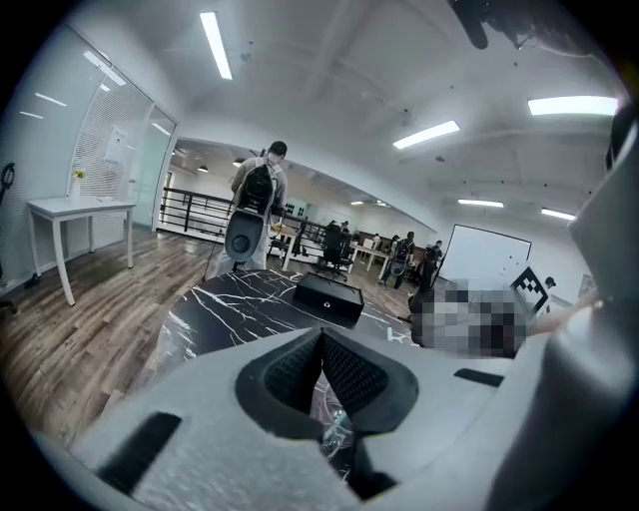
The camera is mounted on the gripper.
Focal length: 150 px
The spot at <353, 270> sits 4424 mm from the camera.
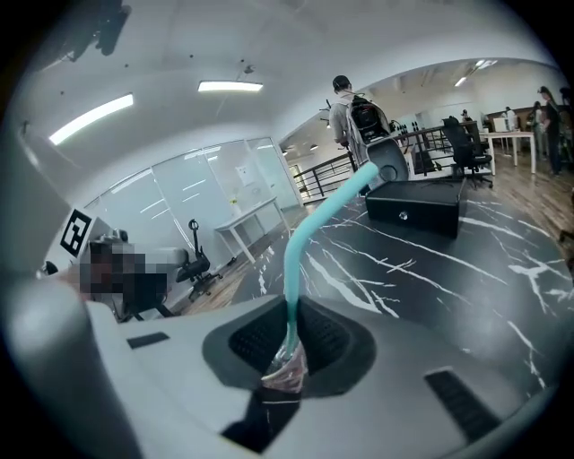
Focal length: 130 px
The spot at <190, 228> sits 1860 mm from the camera.
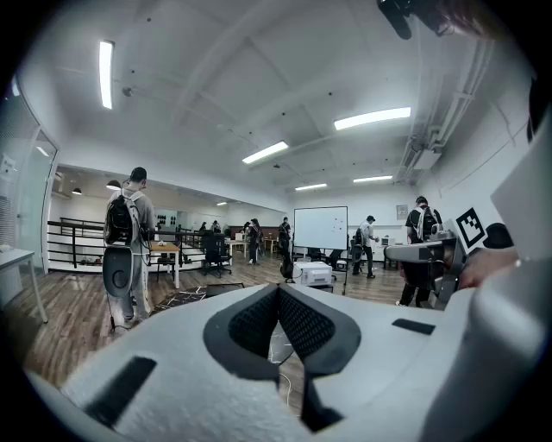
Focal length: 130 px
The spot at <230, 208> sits 5818 mm from the camera.
